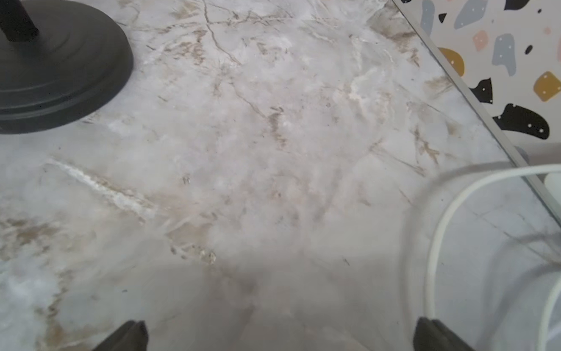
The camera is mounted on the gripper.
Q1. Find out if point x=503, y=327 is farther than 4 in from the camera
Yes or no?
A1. Yes

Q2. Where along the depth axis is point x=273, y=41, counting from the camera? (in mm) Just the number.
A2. 245

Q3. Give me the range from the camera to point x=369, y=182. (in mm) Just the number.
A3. 179

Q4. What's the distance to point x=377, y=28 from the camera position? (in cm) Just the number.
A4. 27.9

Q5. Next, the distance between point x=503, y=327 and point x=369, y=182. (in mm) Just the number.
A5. 94

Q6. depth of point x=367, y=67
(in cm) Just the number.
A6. 24.3

